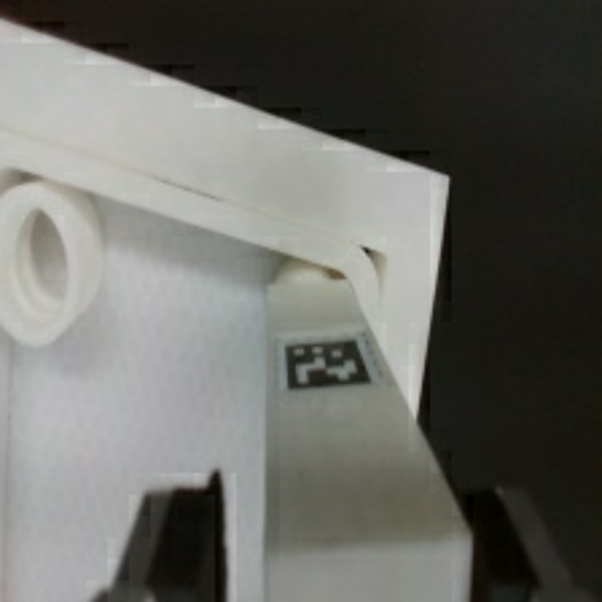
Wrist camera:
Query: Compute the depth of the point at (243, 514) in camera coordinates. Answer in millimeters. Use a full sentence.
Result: Looking through the camera, the point at (243, 514) is about 199 mm away.
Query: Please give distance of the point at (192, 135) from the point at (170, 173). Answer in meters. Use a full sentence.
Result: The actual distance between the point at (192, 135) and the point at (170, 173) is close to 0.011 m.
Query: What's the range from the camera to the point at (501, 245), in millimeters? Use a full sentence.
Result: Measured from the camera, the point at (501, 245) is 194 mm away.
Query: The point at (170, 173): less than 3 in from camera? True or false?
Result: false
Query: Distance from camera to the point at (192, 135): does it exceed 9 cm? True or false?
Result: true
